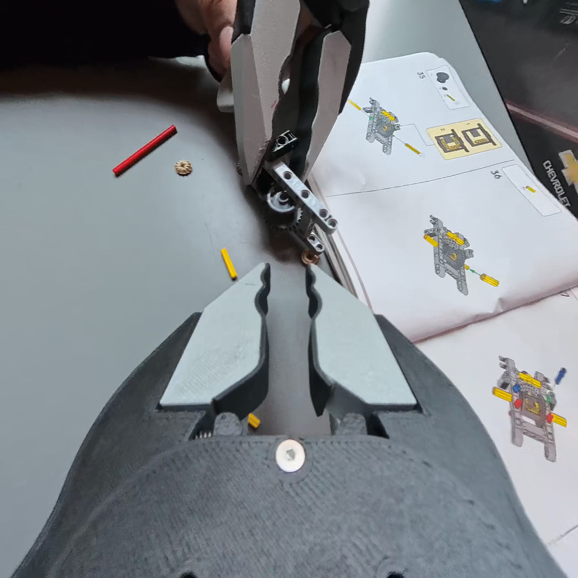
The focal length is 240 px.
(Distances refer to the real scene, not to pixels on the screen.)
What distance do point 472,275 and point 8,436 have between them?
1.013ft

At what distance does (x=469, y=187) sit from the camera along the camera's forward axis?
0.205 meters

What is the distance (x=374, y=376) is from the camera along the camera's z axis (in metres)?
0.071

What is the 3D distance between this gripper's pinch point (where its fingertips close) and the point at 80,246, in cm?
15.0

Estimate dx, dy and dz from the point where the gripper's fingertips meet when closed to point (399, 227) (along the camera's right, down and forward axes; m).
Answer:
(0.085, -0.033, 0.033)

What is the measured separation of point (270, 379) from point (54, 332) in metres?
0.141

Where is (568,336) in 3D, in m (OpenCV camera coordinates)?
(0.201, 0.034, 0.174)

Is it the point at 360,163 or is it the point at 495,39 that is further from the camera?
the point at 495,39

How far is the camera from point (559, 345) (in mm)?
172

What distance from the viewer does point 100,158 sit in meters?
0.194

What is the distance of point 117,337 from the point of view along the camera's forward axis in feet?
0.515

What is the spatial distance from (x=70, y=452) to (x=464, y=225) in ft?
0.996

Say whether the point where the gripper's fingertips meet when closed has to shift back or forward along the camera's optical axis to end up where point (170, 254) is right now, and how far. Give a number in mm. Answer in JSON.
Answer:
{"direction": "forward", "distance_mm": 23}

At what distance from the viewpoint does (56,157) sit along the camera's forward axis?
0.191 m

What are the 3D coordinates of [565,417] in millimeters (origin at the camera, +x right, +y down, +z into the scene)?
(181, 84, 158)

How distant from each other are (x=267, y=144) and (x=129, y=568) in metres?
0.156

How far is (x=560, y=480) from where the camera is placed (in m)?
0.147

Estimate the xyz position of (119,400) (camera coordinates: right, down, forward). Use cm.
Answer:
(-4.4, 2.9, 6.4)

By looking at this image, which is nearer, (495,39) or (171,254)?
(171,254)

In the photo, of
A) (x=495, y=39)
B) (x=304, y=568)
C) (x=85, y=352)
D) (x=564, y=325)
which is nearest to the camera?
(x=304, y=568)

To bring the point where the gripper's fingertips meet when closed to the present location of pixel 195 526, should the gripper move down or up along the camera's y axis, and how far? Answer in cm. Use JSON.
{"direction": "down", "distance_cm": 5.4}

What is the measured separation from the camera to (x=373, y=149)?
0.697 ft

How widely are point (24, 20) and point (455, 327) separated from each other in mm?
392

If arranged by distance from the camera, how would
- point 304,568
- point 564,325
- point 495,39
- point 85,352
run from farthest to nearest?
point 495,39 > point 564,325 > point 85,352 > point 304,568

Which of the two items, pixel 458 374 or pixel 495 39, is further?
pixel 495 39

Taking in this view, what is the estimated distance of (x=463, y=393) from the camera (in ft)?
0.520

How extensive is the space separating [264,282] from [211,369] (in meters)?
0.052
